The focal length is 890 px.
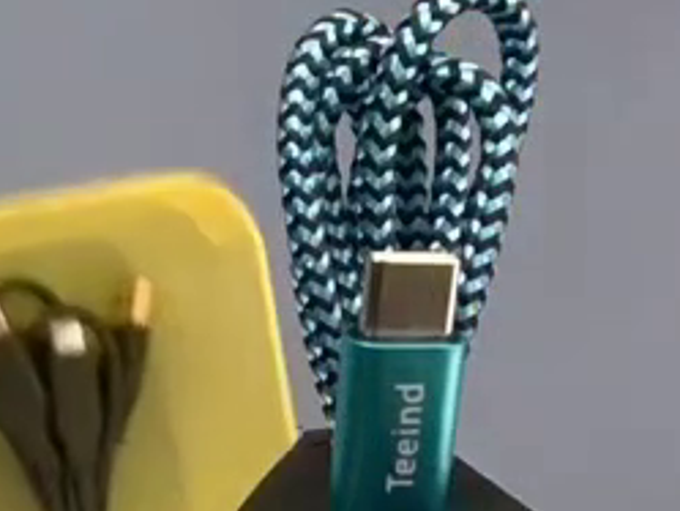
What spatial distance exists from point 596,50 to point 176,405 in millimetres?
235

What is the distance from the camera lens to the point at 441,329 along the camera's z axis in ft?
0.27

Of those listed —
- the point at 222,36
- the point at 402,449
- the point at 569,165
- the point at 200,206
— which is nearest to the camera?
the point at 402,449

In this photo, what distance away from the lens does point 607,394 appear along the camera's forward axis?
14.68 inches

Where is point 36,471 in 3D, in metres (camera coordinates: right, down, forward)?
(-0.078, 0.056, 0.220)

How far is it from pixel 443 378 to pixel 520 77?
33 mm

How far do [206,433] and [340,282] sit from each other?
0.17 meters

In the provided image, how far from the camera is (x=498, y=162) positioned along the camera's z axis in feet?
0.29

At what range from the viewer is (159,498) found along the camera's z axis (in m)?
0.24

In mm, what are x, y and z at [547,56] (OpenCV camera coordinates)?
(80, -77, 357)

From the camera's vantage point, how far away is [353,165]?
0.296 feet

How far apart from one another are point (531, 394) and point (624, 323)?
61mm

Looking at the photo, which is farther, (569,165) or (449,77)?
(569,165)

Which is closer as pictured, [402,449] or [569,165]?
[402,449]

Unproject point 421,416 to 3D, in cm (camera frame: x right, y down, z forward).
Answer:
(0.7, 1.5, 8.0)

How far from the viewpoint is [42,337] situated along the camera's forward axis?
0.716ft

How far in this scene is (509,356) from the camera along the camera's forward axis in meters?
0.34

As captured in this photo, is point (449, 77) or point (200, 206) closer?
point (449, 77)

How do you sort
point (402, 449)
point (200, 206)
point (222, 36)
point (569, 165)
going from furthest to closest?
point (569, 165)
point (222, 36)
point (200, 206)
point (402, 449)

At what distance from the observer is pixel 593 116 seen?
37.2cm

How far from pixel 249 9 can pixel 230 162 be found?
0.05 m

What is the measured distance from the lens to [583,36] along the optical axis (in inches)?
14.54

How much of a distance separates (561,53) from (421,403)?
30.8cm
